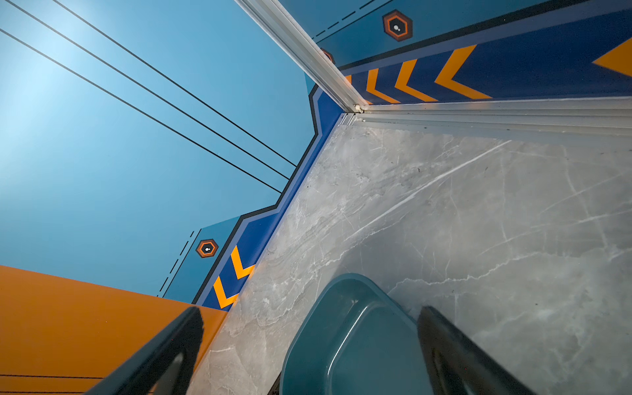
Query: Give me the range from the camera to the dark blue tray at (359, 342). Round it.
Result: Around 0.26 m.
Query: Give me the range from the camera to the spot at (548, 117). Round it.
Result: Around 0.24 m.
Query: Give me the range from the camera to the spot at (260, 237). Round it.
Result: Around 0.56 m.
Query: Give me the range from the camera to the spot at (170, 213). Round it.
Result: Around 0.46 m.
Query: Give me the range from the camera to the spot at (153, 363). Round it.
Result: Around 0.07 m.
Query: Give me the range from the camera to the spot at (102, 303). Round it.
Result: Around 0.45 m.
